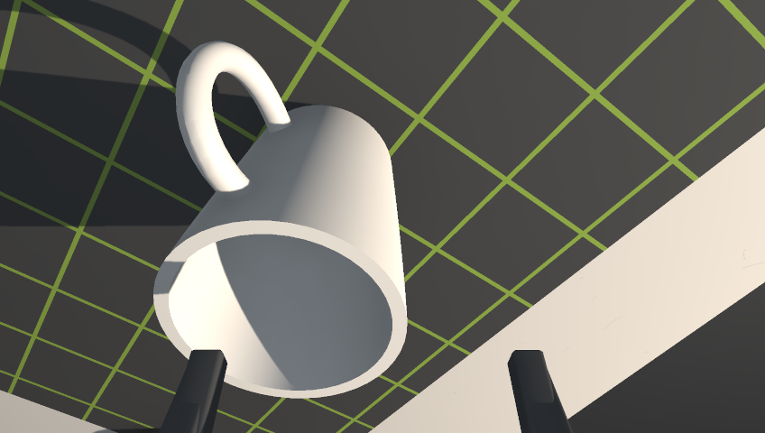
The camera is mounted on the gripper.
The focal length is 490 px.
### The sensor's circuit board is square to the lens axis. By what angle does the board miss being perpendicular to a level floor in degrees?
55 deg

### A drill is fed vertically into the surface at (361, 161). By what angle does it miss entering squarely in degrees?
86 deg

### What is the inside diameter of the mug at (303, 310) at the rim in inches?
2.8 inches

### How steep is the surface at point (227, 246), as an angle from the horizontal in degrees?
86 deg

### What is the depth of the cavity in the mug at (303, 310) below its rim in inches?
3.8 inches

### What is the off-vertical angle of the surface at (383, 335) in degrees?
3 deg

